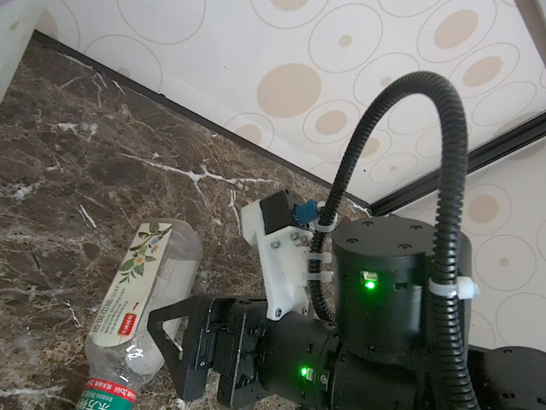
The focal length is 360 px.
### Depth to pixel <148, 135>, please. (in centimetres) No need to be exact. Tell me briefly.
Its depth is about 47 centimetres.

### What's the range from the camera to pixel <483, 246> (centimetres)? No need to be exact. Tell me briefly.
Depth: 73 centimetres.

### I'd like to know which is nearer the camera: pixel <8, 119> or pixel <484, 162>. Tell me briefly.
Looks like pixel <8, 119>.

### camera to pixel <35, 356> distance pls
(in centimetres) No need to be exact. Tell me briefly.
Somewhere near 28 centimetres.

### What's the depth of pixel <125, 244> in this frame (centimetres)? No need to be exact. Tell me briefly.
Approximately 38 centimetres.

### Compute the depth of pixel <204, 137> in camera coordinates. (in centimetres) No need to be exact. Tell me briefly.
It's roughly 54 centimetres from the lens.

### Measure pixel <8, 119> to pixel <148, 135>, straight line. (in centimetres) No need to be exact. Tell me briefly.
Roughly 15 centimetres.

